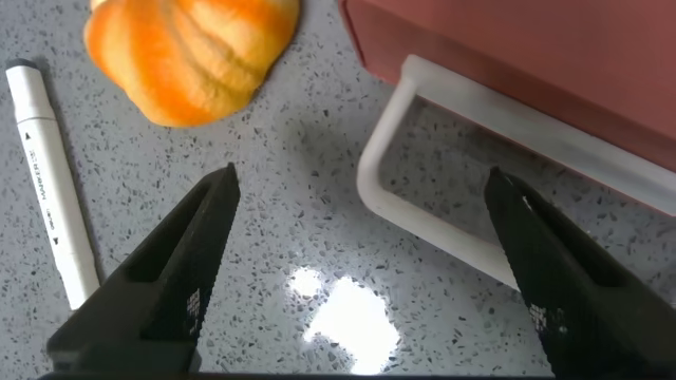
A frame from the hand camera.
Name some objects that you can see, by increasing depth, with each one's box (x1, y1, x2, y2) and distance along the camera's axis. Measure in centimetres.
- orange pumpkin: [84, 0, 299, 127]; 14.1 cm
- white marker: [6, 59, 99, 309]; 19.2 cm

